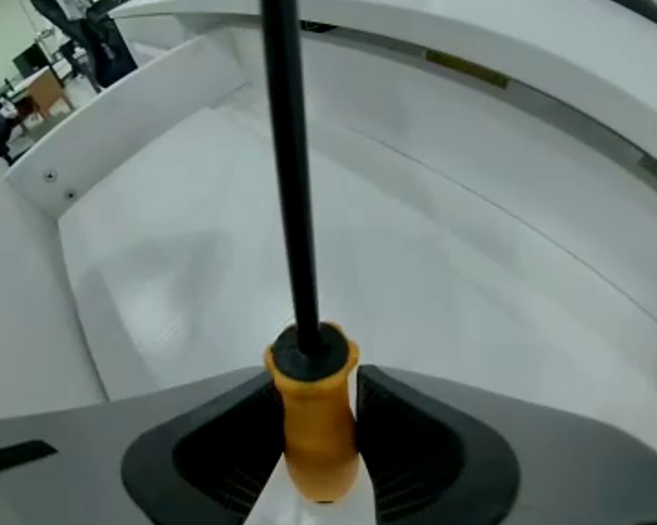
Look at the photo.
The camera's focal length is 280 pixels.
As seen in the photo, which lies farther from the camera: the point at (97, 269) or the long black shaft seen at (286, 103)? Answer "None" if you can't see it. the point at (97, 269)
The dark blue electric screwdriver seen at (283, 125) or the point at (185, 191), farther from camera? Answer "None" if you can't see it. None
Guess how far the point at (506, 330) is from the lens. Round it. Say it as you would aloud. five inches
in the picture how much farther away the point at (204, 280) is than the point at (429, 24)
Round it. Say it as you would aloud. three inches
Need depth of the screwdriver seen at (313, 412) from the camera. Round it. Say it as you would aloud. Answer "None" if you can't see it. four inches
